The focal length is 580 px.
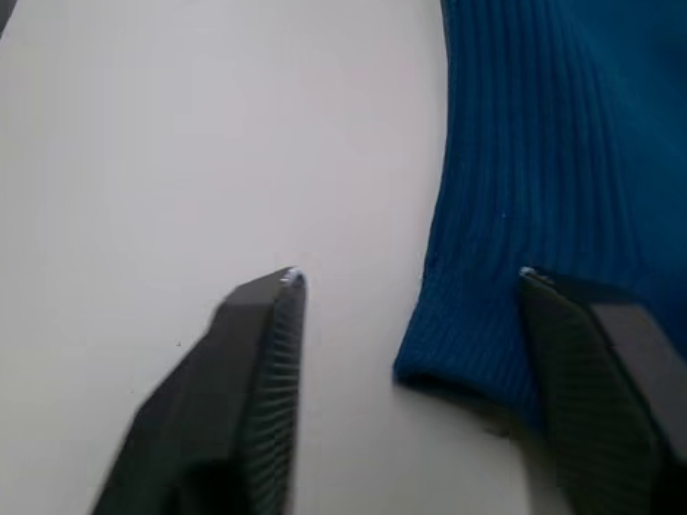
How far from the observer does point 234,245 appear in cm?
10.3

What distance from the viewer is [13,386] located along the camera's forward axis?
0.092m

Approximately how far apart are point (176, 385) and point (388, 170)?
0.062m

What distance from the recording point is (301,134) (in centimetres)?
11.4

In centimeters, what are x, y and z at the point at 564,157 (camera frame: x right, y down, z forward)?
(4.2, -1.9, 10.6)

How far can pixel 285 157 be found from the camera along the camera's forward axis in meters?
0.111

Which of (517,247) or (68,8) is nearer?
(517,247)

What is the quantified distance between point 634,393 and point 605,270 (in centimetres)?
4.2

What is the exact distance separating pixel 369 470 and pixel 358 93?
74 mm

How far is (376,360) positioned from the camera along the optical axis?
3.81 inches

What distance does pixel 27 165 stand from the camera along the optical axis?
10.7 centimetres

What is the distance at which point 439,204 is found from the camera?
108 mm

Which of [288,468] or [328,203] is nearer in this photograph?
[288,468]

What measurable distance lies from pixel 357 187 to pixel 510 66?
4.1cm

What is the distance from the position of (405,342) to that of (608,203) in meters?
0.045

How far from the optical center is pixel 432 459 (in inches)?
3.59

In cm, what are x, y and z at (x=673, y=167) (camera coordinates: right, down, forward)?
(6.5, -1.8, 10.9)

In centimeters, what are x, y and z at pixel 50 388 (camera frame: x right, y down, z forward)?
(-4.6, 2.0, 9.2)

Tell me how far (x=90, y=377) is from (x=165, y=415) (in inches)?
1.40

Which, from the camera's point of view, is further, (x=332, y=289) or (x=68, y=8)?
(x=68, y=8)

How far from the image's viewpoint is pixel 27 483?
0.087 meters
